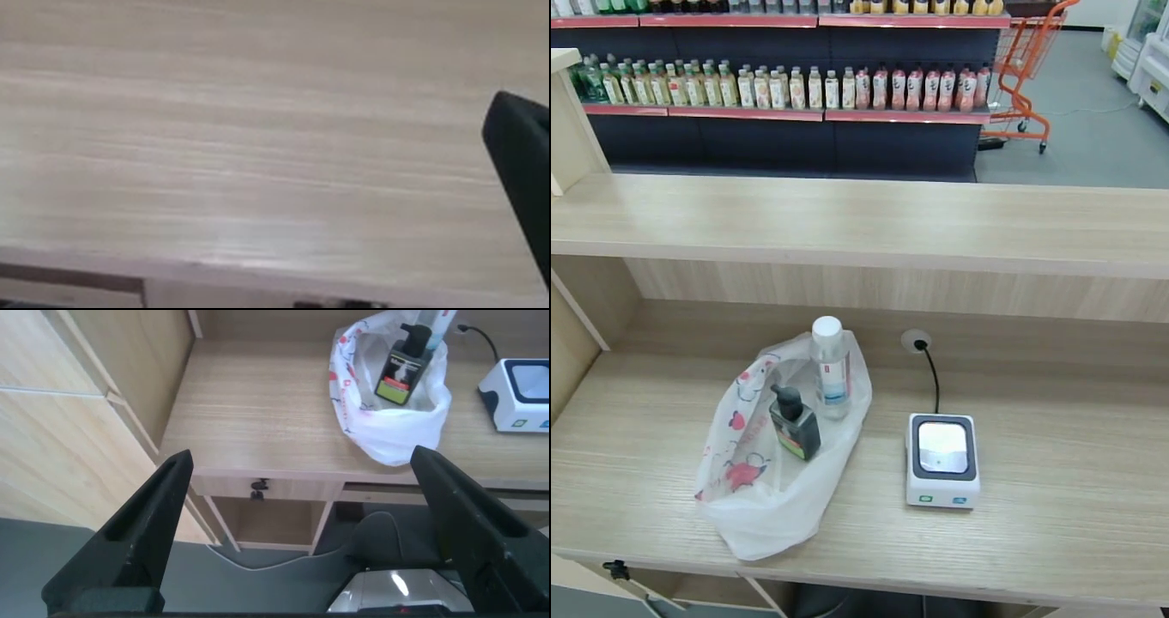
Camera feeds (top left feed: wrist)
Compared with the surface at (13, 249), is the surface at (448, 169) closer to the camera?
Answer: no
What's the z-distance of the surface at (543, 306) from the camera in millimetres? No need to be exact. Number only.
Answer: 455
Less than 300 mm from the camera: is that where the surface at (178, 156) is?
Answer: no
